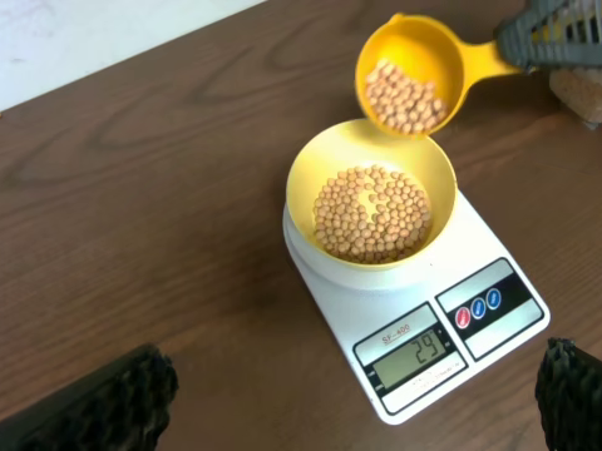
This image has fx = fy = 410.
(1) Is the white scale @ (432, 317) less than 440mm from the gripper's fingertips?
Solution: Yes
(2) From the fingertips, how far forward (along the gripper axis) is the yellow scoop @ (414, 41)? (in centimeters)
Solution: About 17.7cm
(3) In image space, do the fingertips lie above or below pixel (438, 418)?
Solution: Above
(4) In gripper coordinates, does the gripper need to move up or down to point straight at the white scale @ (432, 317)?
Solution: Down
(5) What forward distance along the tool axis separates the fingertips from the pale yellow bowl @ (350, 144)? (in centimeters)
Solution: About 24.5cm
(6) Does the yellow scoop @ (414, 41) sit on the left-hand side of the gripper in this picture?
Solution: No
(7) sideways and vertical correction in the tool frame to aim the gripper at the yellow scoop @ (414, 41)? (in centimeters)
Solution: Right 3.2cm and up 6.5cm
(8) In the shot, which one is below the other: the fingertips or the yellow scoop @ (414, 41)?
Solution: The fingertips
